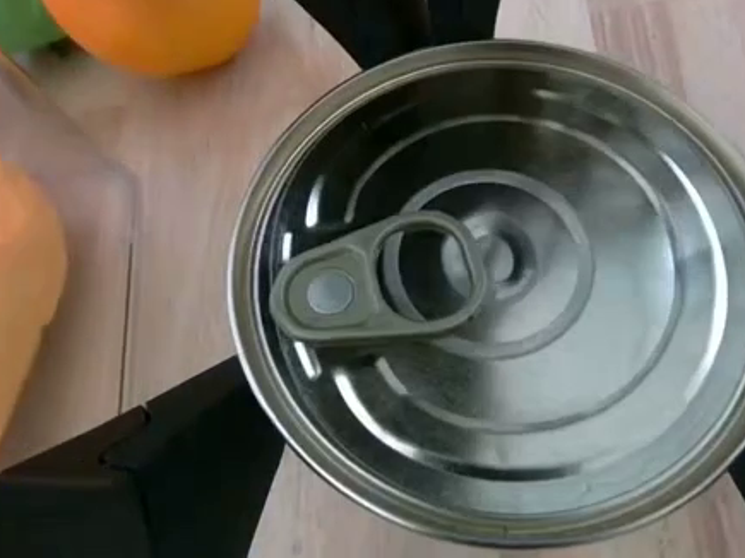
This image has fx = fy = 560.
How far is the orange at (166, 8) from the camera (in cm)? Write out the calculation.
Real size ~ 7.1 cm
Edges: (47, 8), (257, 8)
Size in the image = 257 - 47 = 210 px
Distance = focal length * real size / size in the image = 560 * 7.1 / 210 = 18.9 cm
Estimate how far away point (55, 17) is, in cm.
19.7
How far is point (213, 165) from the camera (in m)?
0.23
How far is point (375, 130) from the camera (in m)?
0.10
